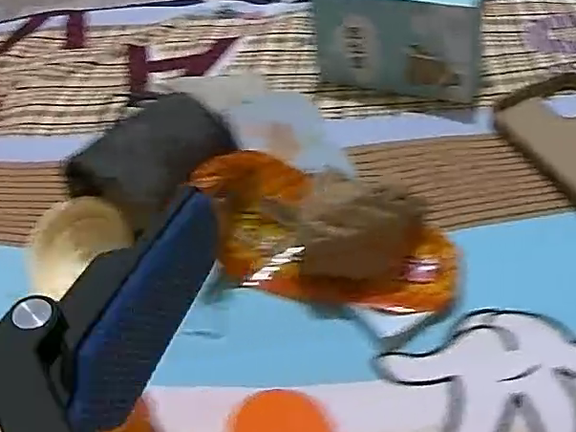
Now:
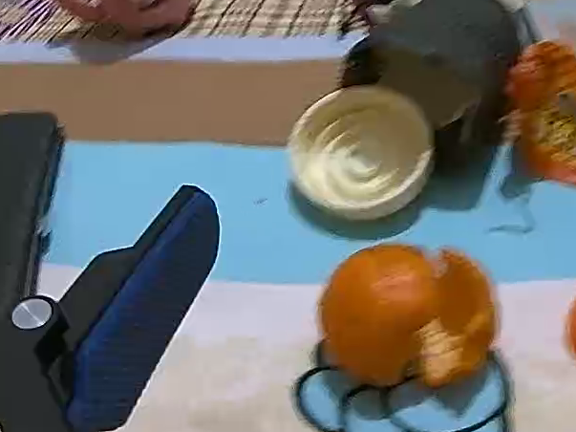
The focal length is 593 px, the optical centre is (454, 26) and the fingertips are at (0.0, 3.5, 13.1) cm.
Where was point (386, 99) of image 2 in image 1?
[103, 209]
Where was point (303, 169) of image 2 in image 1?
[39, 273]
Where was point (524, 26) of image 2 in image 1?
[233, 133]
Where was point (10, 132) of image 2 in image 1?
out of view
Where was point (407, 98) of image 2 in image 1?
[114, 210]
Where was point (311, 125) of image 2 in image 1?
[47, 233]
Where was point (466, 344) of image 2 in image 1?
out of view
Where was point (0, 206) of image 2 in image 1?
out of view
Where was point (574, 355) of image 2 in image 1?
out of view
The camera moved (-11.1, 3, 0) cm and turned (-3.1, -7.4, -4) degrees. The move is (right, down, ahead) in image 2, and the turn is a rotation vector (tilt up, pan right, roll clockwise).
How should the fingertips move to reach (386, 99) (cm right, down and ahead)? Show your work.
Same point in image 1: (103, 209)
Lens distortion: too large to triangulate
Depth ≈ 25.8 cm
Right of the camera = (x − centre x) × depth / focal length = (386 − 454) × 25.8 / 593 = -3.0 cm
Down from the camera = (y − centre y) × depth / focal length = (99 − 26) × 25.8 / 593 = 3.2 cm
Offset = (right, down, depth) − fingertips = (-3.0, 3.2, 25.8) − (0.0, 3.5, 13.1) = (-3.0, -0.3, 12.7) cm
Between the fingers? no
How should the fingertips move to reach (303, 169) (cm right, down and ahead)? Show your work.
Same point in image 1: (39, 273)
Lens distortion: too large to triangulate
Depth ≈ 23.9 cm
Right of the camera ≈ -6.4 cm
Down from the camera ≈ 6.0 cm
Offset = (right, down, depth) − fingertips = (-6.4, 6.0, 23.9) − (0.0, 3.5, 13.1) = (-6.4, 2.5, 10.8) cm
Between the fingers? no
